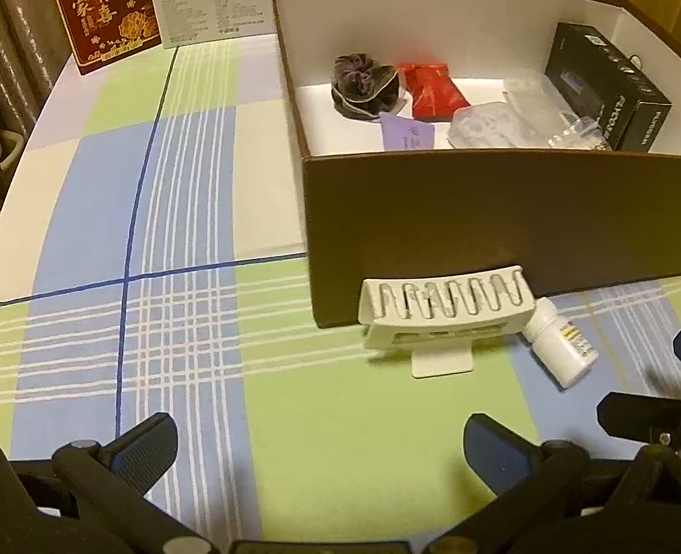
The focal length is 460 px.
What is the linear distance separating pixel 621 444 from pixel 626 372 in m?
0.047

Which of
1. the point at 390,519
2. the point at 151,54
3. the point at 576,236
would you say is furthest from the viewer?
the point at 151,54

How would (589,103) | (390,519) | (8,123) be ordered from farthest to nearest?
(8,123), (589,103), (390,519)

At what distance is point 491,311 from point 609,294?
122 millimetres

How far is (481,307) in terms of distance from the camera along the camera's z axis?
21.2cm

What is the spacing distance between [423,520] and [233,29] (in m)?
0.488

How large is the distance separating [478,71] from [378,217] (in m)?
0.295

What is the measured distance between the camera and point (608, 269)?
0.813ft

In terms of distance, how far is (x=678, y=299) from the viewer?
0.871ft

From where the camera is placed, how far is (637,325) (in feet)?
0.832

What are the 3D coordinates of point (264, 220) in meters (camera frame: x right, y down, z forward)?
(-0.050, -0.037, 0.295)

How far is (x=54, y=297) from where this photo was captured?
259mm

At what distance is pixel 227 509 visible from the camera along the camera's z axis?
19.2 centimetres

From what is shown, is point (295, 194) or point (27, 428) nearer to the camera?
point (27, 428)

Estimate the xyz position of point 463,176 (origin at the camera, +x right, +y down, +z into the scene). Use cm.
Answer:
(4.7, -3.9, 16.9)

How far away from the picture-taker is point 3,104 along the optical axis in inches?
44.45

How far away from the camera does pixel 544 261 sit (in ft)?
0.753

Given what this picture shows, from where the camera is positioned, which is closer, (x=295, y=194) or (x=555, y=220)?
(x=555, y=220)

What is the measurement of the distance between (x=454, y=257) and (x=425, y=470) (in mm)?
104

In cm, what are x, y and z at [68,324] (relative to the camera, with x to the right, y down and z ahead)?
(-17.0, 2.7, 24.8)

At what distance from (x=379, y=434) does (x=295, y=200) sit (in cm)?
16.6

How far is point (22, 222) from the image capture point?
0.295 metres

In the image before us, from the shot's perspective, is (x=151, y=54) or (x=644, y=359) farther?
(x=151, y=54)
